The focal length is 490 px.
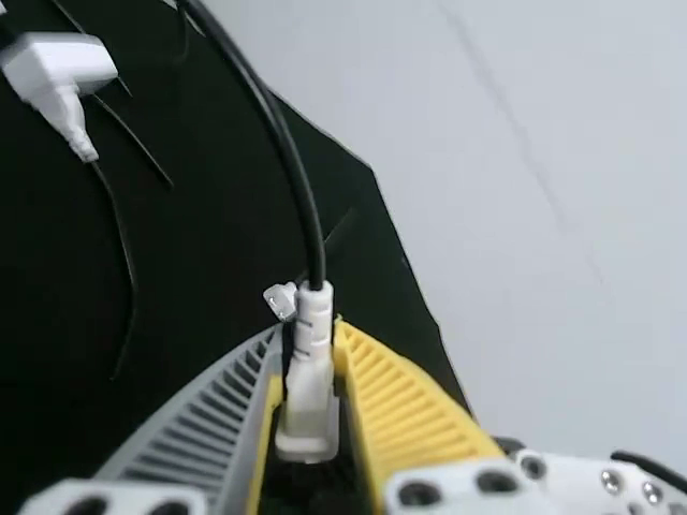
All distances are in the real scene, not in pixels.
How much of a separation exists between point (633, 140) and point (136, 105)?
0.56m

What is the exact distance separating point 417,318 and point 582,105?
33.4cm

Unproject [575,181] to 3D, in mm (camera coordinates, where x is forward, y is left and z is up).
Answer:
(617, -308, 88)

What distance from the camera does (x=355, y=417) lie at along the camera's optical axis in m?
0.10

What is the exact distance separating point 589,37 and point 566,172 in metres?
0.16

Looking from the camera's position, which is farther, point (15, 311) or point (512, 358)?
point (512, 358)

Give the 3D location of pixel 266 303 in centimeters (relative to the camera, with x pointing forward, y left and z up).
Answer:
(33.0, 4.4, -3.5)

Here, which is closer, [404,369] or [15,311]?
[404,369]

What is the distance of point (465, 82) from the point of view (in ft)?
2.12

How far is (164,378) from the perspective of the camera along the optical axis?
23.4 centimetres

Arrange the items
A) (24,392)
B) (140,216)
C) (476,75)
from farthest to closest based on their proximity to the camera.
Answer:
1. (476,75)
2. (140,216)
3. (24,392)

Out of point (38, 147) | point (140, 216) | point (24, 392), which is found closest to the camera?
point (24, 392)

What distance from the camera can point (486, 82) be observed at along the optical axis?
0.64m

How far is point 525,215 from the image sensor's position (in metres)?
0.64

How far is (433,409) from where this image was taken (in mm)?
94

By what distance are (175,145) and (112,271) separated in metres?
0.12

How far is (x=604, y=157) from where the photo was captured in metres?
0.60

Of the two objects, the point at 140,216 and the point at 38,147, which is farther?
the point at 140,216

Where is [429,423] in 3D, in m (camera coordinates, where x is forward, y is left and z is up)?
(0.090, -0.018, -0.032)

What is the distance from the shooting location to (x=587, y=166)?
24.04 inches

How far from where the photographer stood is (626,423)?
2.079 feet

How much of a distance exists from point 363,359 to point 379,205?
0.53 m

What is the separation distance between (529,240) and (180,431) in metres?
0.63
